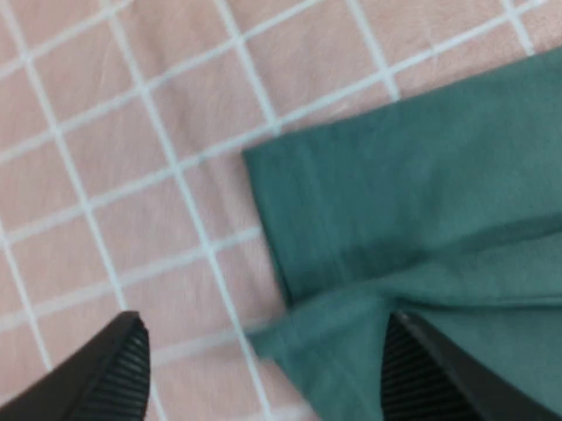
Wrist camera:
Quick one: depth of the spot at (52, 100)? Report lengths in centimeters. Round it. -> I'd say 23 centimeters.
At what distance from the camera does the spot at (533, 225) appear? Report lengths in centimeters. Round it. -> Looks like 18 centimeters.
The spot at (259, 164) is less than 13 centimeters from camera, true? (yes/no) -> No.
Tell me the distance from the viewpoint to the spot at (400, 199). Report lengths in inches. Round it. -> It's roughly 7 inches from the lens.
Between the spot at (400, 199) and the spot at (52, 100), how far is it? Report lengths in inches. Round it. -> I get 6 inches.
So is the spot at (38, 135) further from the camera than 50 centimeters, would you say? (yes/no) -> No.
